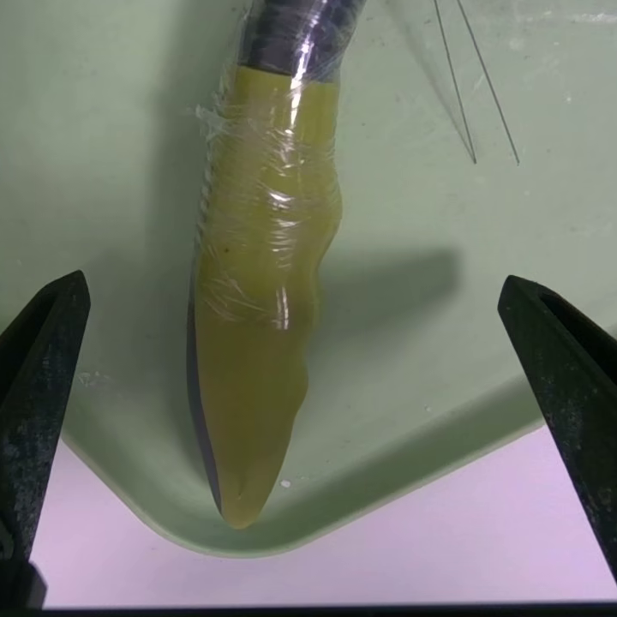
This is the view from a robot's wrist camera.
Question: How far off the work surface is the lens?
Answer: 13.3 centimeters

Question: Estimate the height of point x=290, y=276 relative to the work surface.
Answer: 2.9 centimeters

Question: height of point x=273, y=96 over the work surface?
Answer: 3.3 centimeters

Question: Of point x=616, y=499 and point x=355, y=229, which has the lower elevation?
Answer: point x=355, y=229

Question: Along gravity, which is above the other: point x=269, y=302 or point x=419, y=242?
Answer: point x=269, y=302

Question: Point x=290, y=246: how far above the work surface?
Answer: 3.0 centimeters

